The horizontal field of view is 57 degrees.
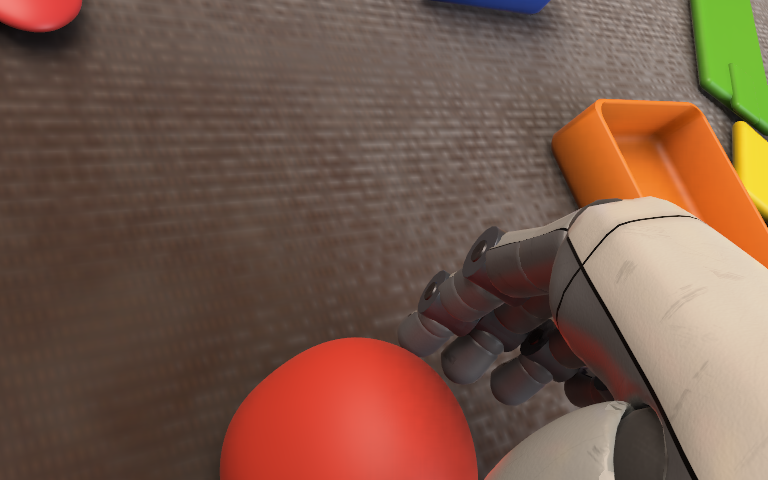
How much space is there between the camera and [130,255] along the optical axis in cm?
21.6

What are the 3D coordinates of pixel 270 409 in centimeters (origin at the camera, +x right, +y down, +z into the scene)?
(-2.7, 4.1, 17.1)

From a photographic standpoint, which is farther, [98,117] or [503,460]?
[98,117]

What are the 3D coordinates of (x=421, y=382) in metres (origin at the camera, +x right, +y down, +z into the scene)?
(0.009, 0.035, 0.173)

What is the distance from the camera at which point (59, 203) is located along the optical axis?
21.1 cm

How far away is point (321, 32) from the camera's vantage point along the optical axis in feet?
1.012

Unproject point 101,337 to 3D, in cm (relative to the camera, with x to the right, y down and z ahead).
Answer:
(-8.0, 2.8, 20.0)

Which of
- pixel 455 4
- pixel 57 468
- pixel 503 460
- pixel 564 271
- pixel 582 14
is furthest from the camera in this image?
pixel 582 14

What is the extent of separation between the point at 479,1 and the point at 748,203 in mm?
180

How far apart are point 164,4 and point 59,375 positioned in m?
0.148

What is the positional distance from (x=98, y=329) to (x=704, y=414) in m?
0.167

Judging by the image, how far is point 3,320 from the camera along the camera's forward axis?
18.9cm

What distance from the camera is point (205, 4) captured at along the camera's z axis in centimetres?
27.9

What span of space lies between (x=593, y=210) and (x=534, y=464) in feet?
0.180

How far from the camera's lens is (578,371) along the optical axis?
0.214 m

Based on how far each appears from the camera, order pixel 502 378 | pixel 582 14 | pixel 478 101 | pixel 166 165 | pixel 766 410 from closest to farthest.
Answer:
pixel 766 410 < pixel 502 378 < pixel 166 165 < pixel 478 101 < pixel 582 14

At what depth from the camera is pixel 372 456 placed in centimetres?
15.5

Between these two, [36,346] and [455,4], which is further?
[455,4]

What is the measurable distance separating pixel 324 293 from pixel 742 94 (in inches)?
14.98

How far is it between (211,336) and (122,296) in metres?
0.029

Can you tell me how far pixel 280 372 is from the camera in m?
0.180

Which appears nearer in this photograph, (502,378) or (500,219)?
(502,378)

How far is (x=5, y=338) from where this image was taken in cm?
18.7
